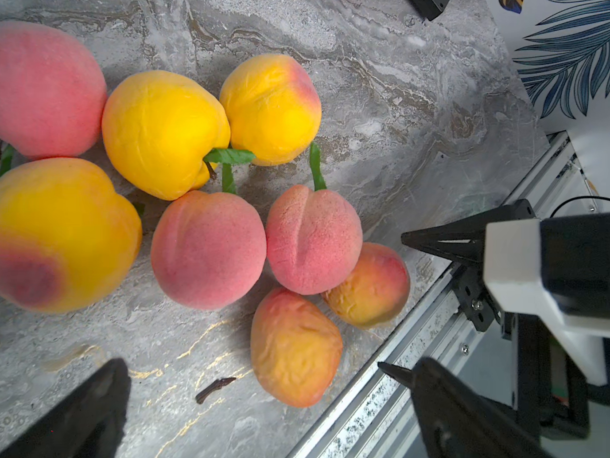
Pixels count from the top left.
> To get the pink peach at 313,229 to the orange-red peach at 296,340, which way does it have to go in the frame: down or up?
Down
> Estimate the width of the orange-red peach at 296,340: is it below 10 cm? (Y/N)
Y
